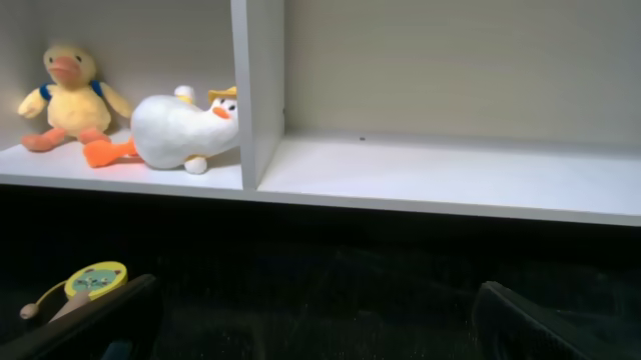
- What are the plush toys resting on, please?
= A white shelf.
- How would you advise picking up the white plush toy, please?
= Grip its soft body gently.
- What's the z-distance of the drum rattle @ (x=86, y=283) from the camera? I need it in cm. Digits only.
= 30.0
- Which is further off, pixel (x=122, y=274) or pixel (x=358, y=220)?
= pixel (x=358, y=220)
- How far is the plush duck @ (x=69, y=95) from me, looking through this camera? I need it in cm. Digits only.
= 38.1
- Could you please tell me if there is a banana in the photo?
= No, there isn't.
